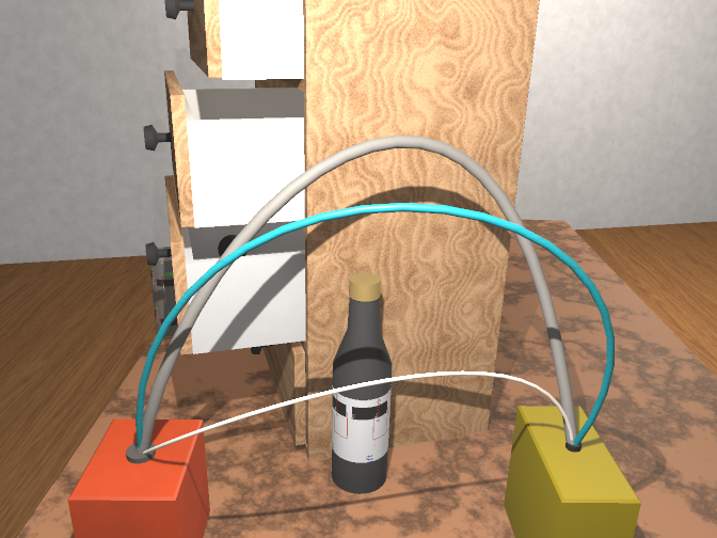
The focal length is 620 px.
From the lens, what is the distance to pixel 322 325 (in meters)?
0.64

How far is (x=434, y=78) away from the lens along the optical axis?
22.80 inches

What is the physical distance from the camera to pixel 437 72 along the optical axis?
578 mm

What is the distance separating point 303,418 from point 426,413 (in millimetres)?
142

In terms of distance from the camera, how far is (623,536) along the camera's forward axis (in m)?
0.49

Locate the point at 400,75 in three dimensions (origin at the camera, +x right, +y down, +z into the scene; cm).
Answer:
(3.8, -17.6, 56.8)

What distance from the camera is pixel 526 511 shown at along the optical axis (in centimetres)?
56.6

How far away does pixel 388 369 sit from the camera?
0.62 meters

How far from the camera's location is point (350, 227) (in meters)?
0.61

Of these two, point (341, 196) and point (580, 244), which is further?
point (580, 244)

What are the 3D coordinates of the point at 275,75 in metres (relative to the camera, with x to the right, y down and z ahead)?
(-0.074, -0.172, 0.553)

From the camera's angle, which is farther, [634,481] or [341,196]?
[634,481]

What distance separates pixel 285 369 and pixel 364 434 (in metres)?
0.14

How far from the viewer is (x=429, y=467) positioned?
2.280 feet

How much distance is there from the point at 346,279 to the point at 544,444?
0.785ft

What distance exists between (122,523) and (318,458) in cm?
25.3

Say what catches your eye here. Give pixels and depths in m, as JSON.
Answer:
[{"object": "bottle", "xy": [361, 405], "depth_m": 0.611}]

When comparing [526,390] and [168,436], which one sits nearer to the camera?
[168,436]
